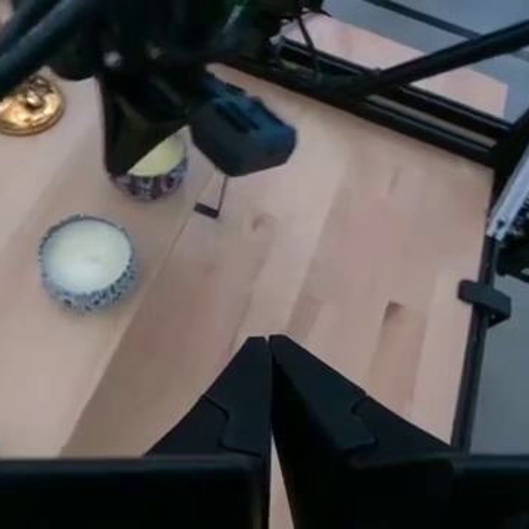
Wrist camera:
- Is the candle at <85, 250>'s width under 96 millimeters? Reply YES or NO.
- YES.
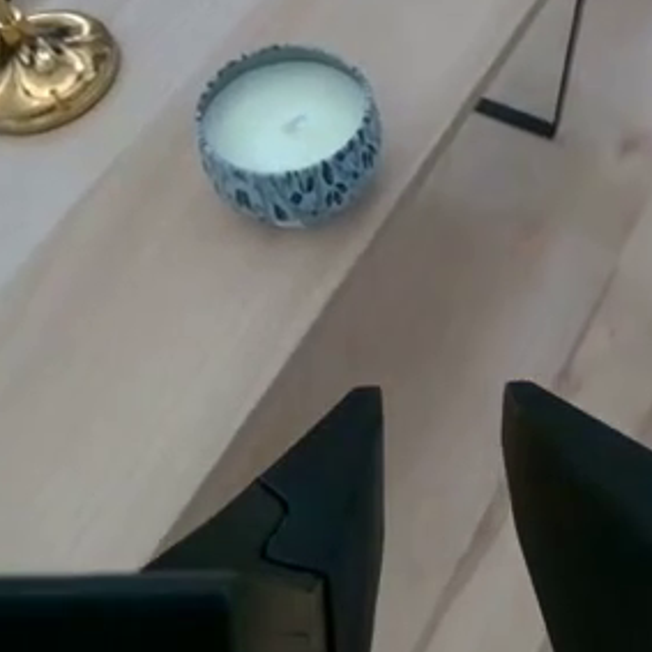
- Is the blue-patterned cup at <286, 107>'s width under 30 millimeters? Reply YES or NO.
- NO.
